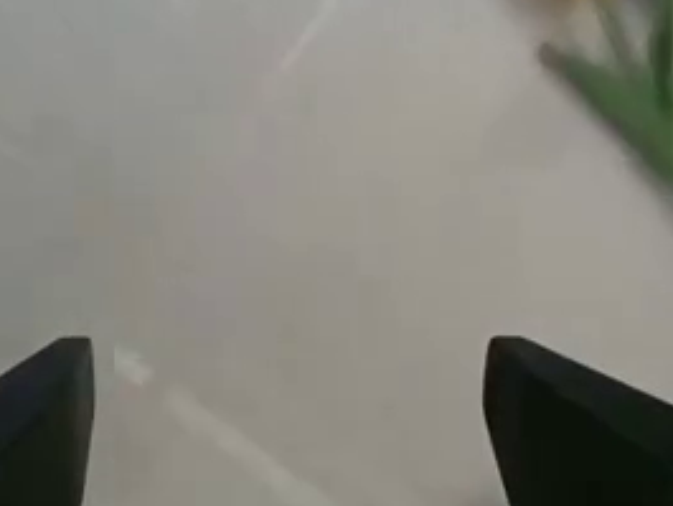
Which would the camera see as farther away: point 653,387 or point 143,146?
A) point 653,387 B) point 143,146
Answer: A
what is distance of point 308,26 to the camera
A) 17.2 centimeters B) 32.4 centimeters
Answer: B
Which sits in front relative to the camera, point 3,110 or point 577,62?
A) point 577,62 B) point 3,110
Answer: B
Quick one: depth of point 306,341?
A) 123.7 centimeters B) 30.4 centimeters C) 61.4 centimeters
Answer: B
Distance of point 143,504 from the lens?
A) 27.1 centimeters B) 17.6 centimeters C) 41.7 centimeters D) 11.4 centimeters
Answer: A
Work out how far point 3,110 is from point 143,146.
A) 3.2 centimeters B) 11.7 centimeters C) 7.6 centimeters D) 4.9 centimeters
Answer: D
